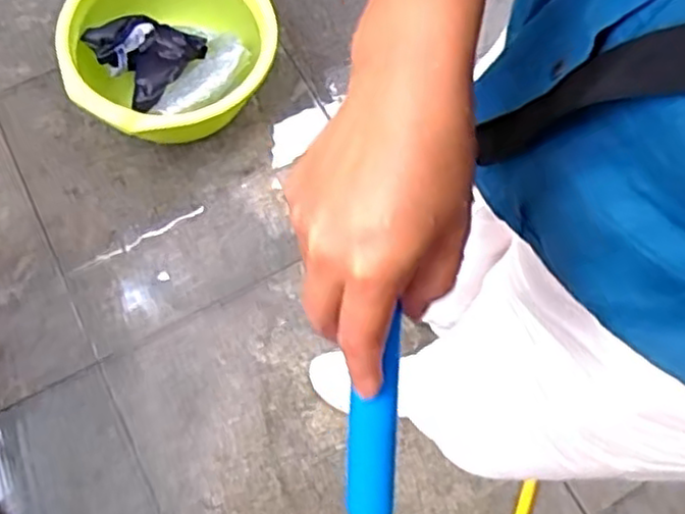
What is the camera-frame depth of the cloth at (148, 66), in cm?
133.3
